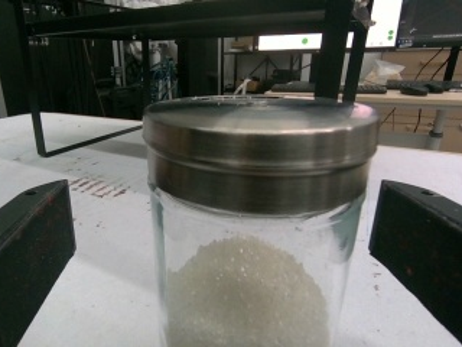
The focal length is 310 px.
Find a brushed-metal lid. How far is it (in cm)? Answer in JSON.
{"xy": [254, 155], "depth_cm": 4.9}
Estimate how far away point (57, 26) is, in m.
0.314
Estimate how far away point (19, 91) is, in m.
1.913
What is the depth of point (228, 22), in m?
0.257
